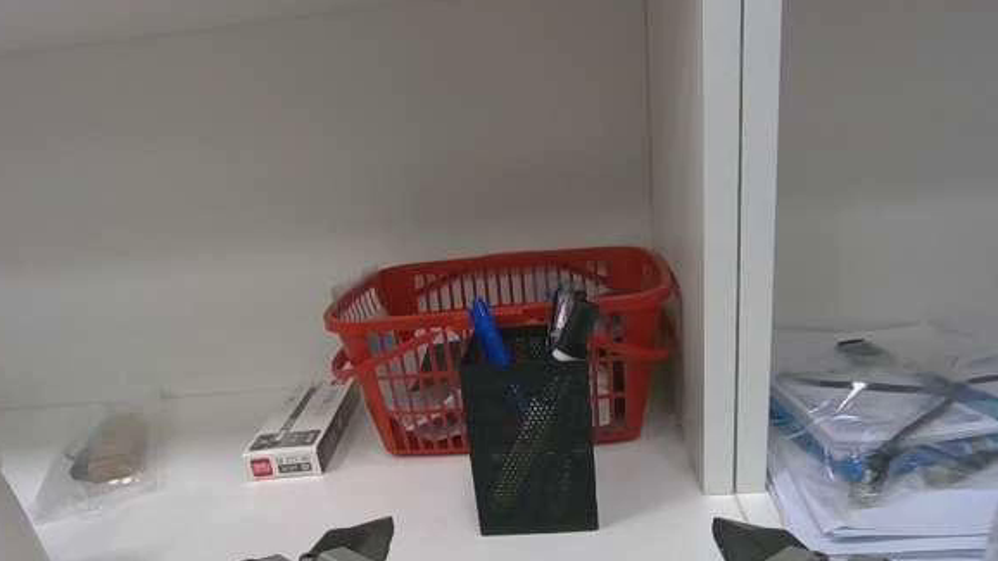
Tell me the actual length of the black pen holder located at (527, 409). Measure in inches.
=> 5.0 in.
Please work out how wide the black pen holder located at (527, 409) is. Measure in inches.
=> 2.7 in.
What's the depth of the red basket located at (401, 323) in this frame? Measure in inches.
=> 17.6 in.
